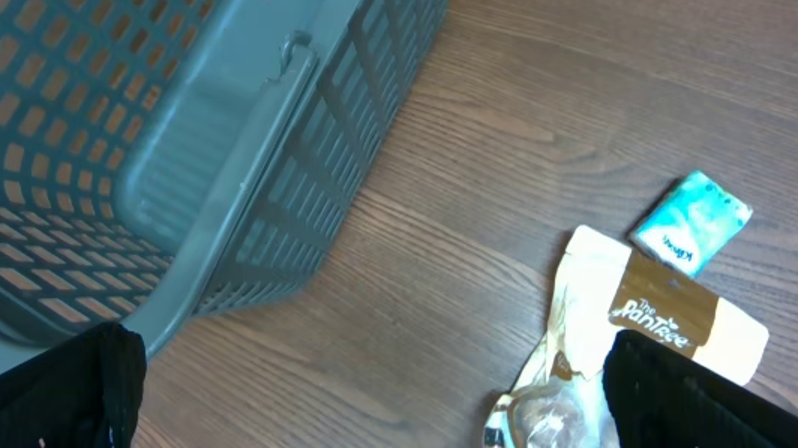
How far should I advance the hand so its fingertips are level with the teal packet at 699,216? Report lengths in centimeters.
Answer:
25.6 cm ahead.
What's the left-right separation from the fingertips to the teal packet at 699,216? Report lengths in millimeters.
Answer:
Maybe 258 mm right.
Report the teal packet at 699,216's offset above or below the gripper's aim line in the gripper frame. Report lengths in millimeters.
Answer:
It's 120 mm down in the gripper's frame.
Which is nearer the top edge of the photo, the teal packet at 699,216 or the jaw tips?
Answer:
The teal packet at 699,216 is closer to the top edge than the jaw tips.
